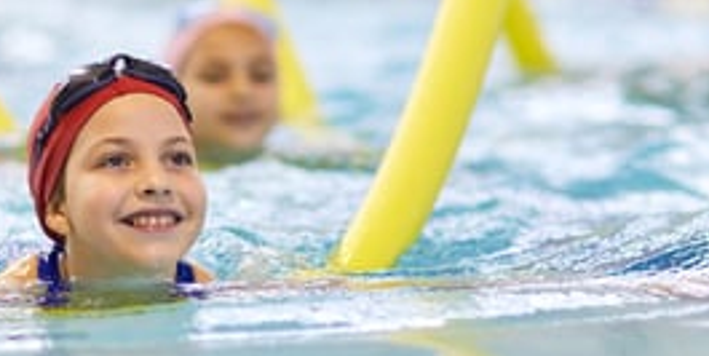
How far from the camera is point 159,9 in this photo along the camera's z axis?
1099 centimetres

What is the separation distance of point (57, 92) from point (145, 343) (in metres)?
0.76

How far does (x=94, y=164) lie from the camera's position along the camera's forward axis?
3671mm

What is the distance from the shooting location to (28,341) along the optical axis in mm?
3121

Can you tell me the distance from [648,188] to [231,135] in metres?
0.99

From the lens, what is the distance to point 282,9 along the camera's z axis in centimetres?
1096

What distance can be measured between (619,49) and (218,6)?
3876mm

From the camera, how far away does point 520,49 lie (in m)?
7.38

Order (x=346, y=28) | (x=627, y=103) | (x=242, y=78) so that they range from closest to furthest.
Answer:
(x=242, y=78) → (x=627, y=103) → (x=346, y=28)

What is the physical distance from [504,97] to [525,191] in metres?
1.68

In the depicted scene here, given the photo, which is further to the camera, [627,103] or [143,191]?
[627,103]

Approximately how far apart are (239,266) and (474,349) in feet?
3.87

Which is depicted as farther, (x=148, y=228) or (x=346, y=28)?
(x=346, y=28)

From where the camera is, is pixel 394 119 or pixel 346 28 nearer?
pixel 394 119

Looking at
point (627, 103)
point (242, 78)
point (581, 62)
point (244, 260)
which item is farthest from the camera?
point (581, 62)

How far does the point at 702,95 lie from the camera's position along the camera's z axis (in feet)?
22.9

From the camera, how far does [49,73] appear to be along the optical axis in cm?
832

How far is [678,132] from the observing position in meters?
6.22

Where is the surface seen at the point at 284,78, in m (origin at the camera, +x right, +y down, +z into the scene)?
(-0.20, -0.28, 6.54)

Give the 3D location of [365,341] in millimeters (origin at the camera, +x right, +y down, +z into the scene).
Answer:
(15, 222, 3130)

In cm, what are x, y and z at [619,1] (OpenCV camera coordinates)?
(126, -84, 1090)

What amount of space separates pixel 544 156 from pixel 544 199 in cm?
68

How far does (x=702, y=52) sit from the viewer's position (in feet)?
29.4
